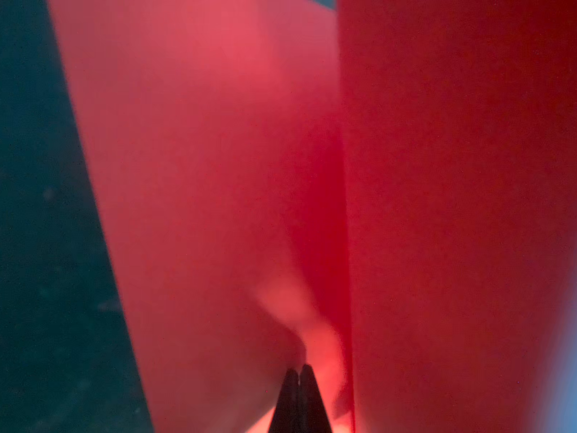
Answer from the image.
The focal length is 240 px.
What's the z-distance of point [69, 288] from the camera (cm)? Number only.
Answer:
5.1
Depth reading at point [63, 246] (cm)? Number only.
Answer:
4.9
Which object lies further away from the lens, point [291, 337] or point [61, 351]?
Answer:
point [291, 337]
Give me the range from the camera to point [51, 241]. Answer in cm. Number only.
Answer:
4.8
